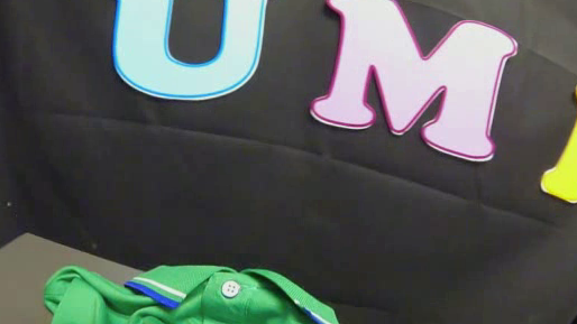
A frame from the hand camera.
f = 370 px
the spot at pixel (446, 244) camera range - 73.6 centimeters
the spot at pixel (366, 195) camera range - 72.9 centimeters
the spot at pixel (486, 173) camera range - 68.4 centimeters
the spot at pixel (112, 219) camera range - 79.3 centimeters
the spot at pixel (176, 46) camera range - 67.0 centimeters
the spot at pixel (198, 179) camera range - 74.9 centimeters
